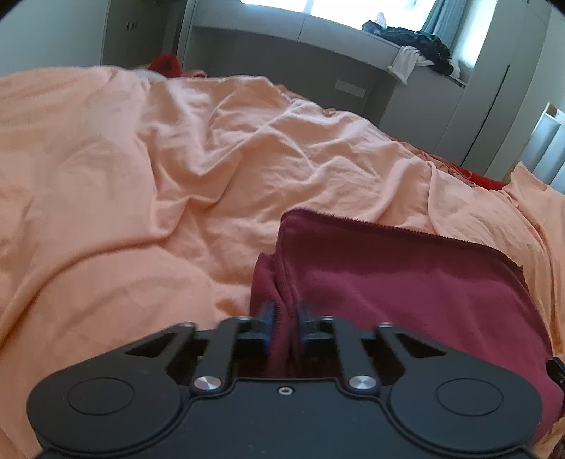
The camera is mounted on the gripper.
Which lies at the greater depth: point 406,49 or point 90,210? point 406,49
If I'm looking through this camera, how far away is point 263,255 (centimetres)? 20.7
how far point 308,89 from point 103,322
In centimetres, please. 218.9
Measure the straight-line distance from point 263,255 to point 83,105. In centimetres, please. 50.6
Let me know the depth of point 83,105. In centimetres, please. 35.5
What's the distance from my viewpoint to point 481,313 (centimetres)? 20.2
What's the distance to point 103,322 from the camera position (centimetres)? 11.4
